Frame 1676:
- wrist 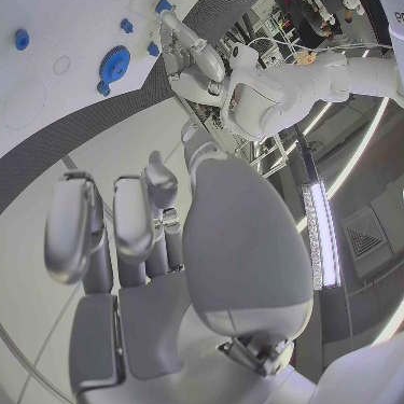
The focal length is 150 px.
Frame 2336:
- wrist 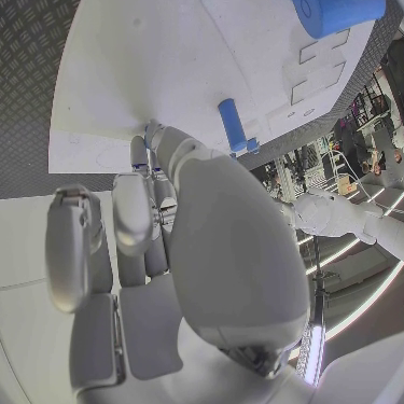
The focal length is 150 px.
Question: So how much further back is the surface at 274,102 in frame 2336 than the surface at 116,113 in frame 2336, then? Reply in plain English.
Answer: By about 6.9cm.

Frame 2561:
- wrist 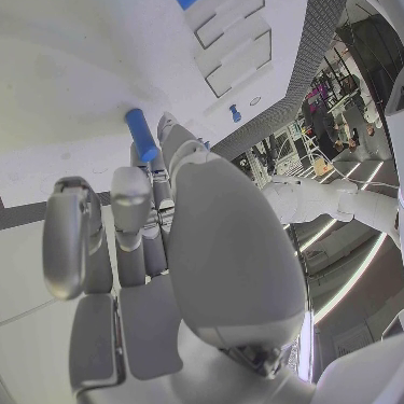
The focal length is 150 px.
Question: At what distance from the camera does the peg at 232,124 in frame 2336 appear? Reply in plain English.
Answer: Estimated at 11.9cm.

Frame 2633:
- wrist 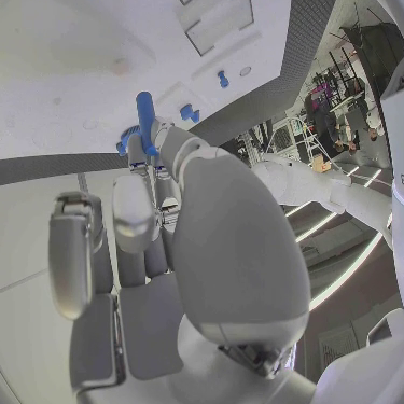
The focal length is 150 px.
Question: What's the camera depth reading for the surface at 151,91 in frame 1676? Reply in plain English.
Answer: It's roughly 40.6cm from the lens.

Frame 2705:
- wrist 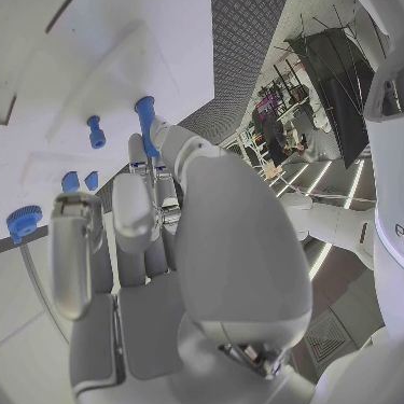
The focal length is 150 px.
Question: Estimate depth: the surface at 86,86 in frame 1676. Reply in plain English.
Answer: Close to 16.0cm.

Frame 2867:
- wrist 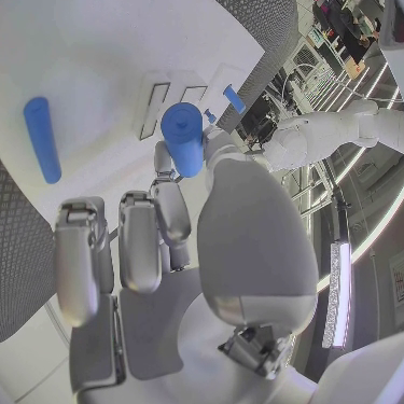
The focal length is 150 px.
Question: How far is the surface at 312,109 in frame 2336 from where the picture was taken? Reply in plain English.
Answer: About 19.6cm.

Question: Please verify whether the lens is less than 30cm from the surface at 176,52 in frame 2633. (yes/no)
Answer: yes

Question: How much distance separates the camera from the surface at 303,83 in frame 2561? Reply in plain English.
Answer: About 24.6cm.

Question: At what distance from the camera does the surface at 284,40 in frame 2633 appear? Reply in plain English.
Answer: Depth: 14.8cm.

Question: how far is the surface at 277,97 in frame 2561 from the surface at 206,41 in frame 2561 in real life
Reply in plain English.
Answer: Estimated: 25.0cm.

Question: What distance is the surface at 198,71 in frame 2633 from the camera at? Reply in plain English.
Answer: Depth: 16.9cm.

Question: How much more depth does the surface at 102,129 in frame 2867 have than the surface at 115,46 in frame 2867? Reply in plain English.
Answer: 4.1cm, approximately.

